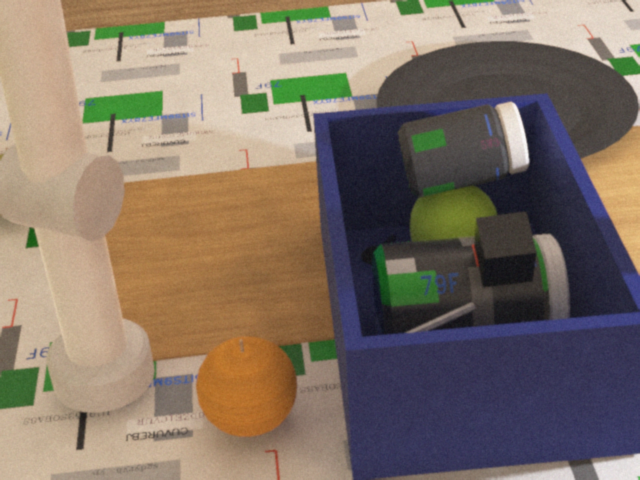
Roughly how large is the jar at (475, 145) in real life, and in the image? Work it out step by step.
Actual size: about 9.4 cm
Edges: (404, 162), (523, 135)
Size in pixels = sqrt((523 - 404)^2 + (162 - 135)^2) = 122 px
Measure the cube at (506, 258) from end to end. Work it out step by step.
Actual size: about 4.9 cm
Edges: (501, 215), (509, 283)
Size in pixels = sqrt((509 - 501)^2 + (283 - 215)^2) = 68 px
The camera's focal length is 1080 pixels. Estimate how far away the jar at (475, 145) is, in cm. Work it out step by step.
Depth = focal length * actual size / size in pixels = 1080 * 9.4 / 122 = 83.2 cm
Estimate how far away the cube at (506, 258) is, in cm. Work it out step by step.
Depth = focal length * actual size / size in pixels = 1080 * 4.9 / 68 = 77.8 cm
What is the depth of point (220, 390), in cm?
74.8
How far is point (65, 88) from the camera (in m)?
0.680
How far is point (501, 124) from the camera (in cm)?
84.4
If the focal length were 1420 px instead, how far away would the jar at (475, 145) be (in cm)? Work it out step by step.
Depth = focal length * actual size / size in pixels = 1420 * 9.4 / 122 = 109.4 cm
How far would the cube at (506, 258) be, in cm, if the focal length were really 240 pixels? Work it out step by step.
Depth = focal length * actual size / size in pixels = 240 * 4.9 / 68 = 17.3 cm
